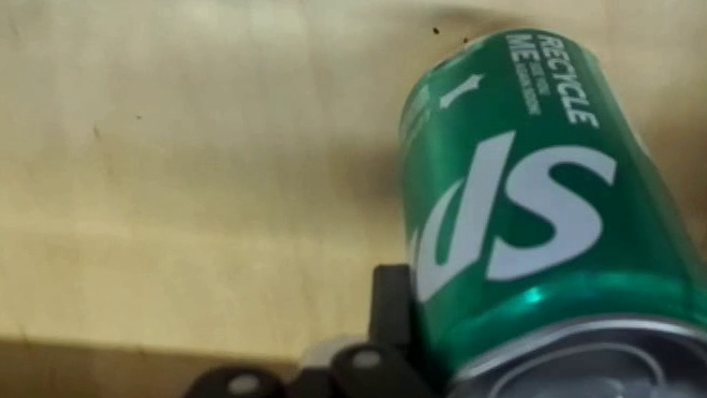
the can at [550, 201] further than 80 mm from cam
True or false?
true
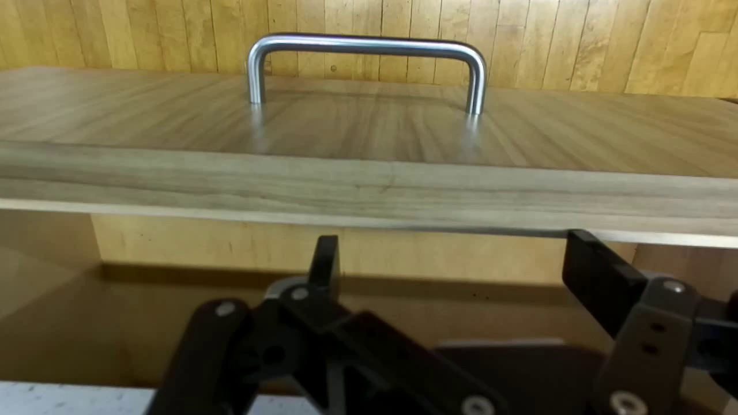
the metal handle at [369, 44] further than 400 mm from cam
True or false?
false
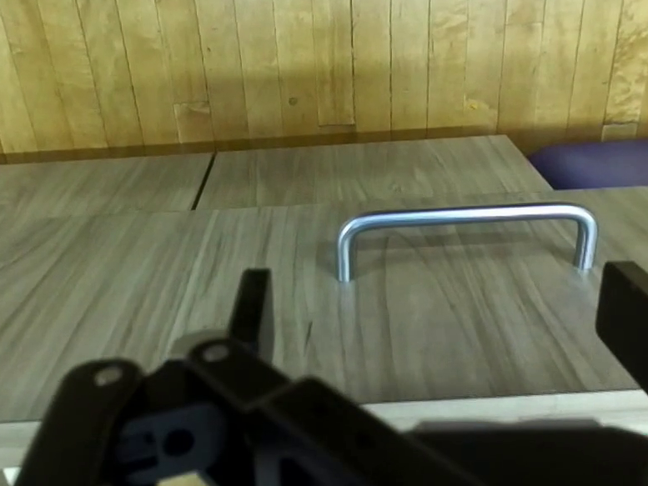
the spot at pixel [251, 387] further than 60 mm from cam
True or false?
true
